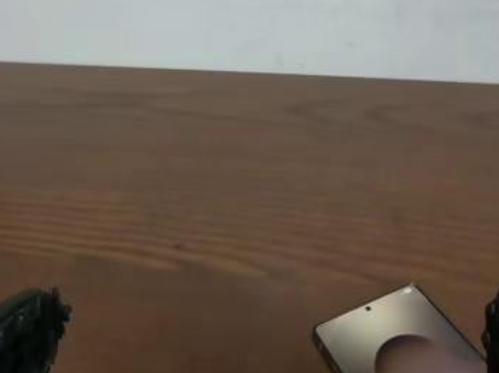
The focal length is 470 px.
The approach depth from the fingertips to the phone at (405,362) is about 10.8 centimetres.
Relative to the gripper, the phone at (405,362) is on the right.
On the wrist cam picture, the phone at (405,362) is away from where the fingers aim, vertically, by 14.4 centimetres down.
